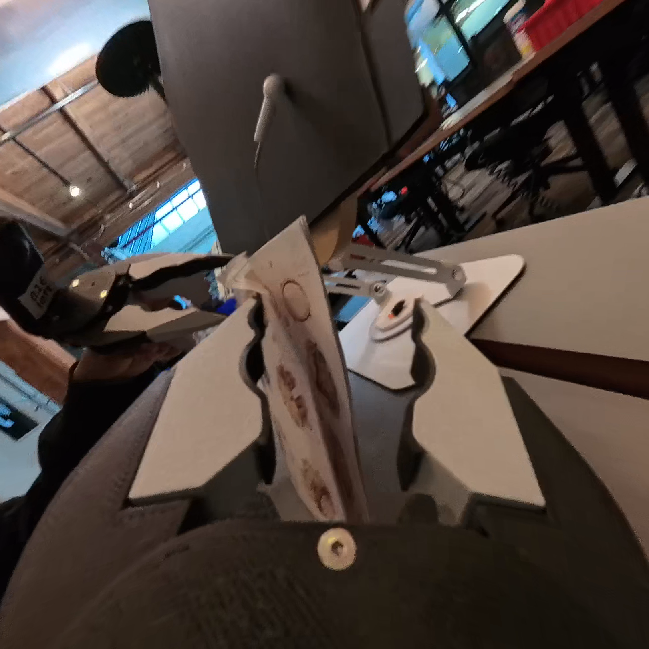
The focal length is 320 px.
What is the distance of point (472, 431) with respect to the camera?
72 millimetres

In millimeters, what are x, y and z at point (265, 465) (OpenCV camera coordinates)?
(-13, 33, 75)

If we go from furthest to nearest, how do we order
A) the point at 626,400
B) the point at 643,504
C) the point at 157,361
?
1. the point at 157,361
2. the point at 626,400
3. the point at 643,504

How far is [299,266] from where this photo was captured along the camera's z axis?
0.481 feet

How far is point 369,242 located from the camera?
3610 millimetres

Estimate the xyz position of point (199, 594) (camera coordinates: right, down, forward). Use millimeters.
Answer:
(-17, 38, 46)

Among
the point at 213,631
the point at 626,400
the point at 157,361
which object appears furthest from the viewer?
the point at 157,361

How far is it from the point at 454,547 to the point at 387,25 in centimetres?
11.9

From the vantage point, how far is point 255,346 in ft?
0.34

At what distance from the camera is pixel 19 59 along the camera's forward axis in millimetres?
1982

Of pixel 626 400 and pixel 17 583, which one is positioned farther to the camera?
pixel 626 400

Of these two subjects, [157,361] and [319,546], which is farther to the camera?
[157,361]

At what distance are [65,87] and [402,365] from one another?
4.60 metres

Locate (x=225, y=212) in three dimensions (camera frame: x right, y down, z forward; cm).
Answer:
(-10.3, -11.8, 34.7)

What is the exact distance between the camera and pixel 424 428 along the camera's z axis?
0.07 meters

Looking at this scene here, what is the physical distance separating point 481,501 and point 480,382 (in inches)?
1.31

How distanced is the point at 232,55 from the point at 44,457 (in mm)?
452

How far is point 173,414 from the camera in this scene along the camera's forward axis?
3.09 inches

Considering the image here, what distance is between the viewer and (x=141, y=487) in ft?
0.21

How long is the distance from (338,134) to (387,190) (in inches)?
93.10

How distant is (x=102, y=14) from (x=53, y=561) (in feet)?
10.35

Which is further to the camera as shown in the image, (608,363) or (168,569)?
(608,363)

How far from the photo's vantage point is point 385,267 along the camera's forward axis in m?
0.27
